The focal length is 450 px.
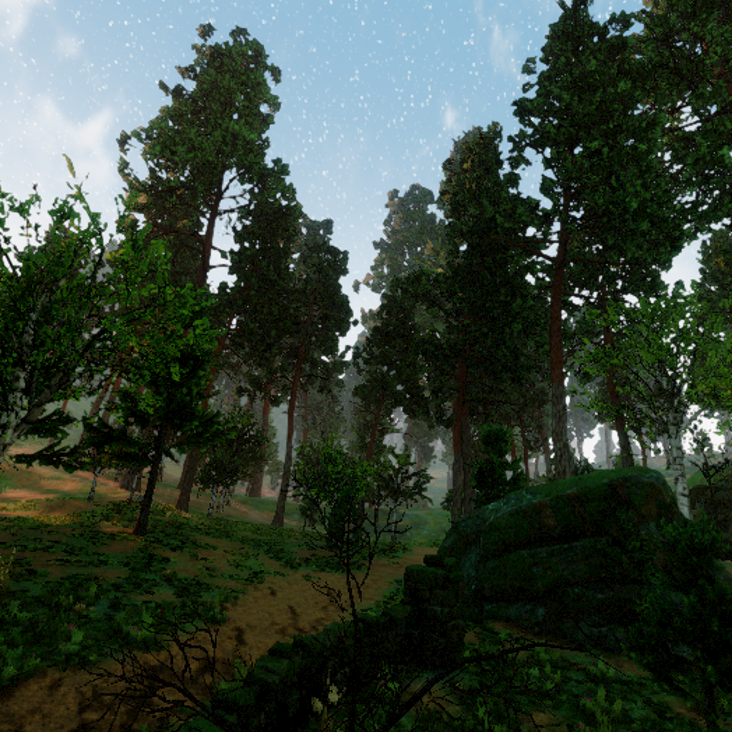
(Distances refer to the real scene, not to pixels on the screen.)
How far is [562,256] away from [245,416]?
30.6m

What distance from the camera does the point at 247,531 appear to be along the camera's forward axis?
27558 mm

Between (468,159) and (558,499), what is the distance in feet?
117

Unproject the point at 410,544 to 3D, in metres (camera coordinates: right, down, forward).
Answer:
(2.71, 11.16, 28.56)

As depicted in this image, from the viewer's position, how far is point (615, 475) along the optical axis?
14210 mm

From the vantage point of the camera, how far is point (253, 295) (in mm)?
40744

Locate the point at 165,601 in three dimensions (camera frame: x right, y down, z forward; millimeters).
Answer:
(-5676, 6623, 12575)

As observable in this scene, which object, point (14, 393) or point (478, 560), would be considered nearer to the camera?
point (14, 393)

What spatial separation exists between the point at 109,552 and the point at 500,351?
26.1 meters

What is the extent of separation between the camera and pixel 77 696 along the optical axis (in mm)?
7273

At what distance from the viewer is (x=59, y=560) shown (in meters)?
14.7

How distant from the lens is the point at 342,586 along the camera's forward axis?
1711 cm

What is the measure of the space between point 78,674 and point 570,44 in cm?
4725

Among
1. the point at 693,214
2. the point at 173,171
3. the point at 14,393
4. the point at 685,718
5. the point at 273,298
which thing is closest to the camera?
the point at 685,718

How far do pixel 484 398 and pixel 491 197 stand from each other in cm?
1787

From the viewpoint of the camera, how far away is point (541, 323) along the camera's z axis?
128ft

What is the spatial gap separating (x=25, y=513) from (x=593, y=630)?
32473 mm

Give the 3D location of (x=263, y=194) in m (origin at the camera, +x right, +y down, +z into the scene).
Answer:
(-10.31, -17.12, 43.79)

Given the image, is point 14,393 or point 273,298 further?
point 273,298

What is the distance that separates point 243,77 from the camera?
46.9 metres

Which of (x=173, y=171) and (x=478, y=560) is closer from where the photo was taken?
(x=478, y=560)

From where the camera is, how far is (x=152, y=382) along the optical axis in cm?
2123

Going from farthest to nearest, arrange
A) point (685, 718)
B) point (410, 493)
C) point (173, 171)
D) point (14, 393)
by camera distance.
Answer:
1. point (173, 171)
2. point (410, 493)
3. point (14, 393)
4. point (685, 718)
